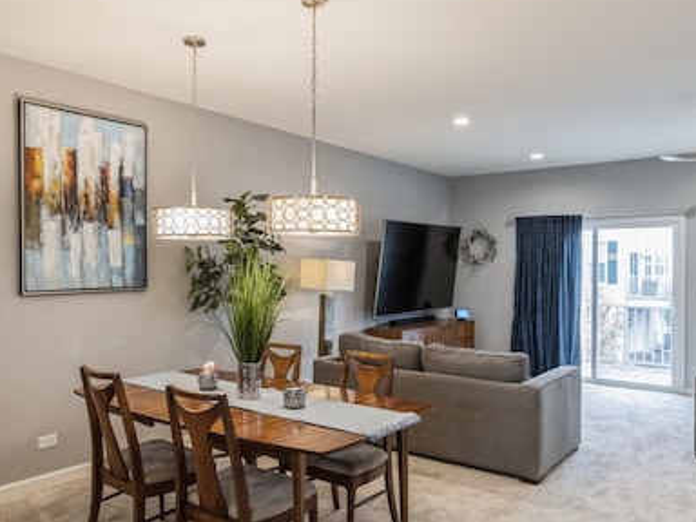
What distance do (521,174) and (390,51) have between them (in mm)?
4671

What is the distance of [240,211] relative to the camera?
4.63m

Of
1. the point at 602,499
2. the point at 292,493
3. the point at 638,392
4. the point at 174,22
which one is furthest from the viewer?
the point at 638,392

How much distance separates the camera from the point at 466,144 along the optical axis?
6.15 metres

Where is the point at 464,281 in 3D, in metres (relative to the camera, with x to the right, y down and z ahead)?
(1.56, 0.29, 8.17)

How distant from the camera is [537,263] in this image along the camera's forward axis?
7572mm

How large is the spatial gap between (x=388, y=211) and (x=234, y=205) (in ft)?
9.07

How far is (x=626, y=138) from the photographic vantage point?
5.88 m

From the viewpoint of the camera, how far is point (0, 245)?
138 inches

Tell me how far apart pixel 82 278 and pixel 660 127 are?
488 centimetres

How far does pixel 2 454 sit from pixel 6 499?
263 millimetres

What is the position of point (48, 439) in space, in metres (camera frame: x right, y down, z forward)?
(-1.89, 1.13, 3.74)

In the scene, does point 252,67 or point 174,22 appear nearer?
point 174,22

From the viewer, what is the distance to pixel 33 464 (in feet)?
12.0

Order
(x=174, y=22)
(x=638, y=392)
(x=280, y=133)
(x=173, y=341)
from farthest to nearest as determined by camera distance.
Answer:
(x=638, y=392) → (x=280, y=133) → (x=173, y=341) → (x=174, y=22)

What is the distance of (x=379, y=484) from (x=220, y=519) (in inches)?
64.4

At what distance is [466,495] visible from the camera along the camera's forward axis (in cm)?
372

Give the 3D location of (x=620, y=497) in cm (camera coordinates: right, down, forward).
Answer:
(167, 145, 375)

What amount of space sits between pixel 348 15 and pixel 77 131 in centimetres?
197

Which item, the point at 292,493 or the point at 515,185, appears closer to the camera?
the point at 292,493

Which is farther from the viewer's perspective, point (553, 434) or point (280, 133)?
point (280, 133)

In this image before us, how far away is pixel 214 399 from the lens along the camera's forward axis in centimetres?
225

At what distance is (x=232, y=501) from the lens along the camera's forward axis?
95.9 inches
